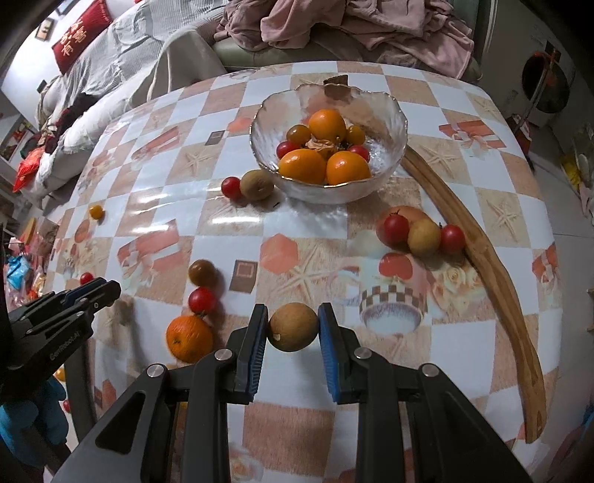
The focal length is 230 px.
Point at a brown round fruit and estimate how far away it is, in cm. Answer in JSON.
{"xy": [293, 324], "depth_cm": 10.3}
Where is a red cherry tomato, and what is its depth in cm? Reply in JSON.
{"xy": [452, 235], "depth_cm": 13.5}
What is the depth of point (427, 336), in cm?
13.4
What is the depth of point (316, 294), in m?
0.16
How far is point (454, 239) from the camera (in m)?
0.13
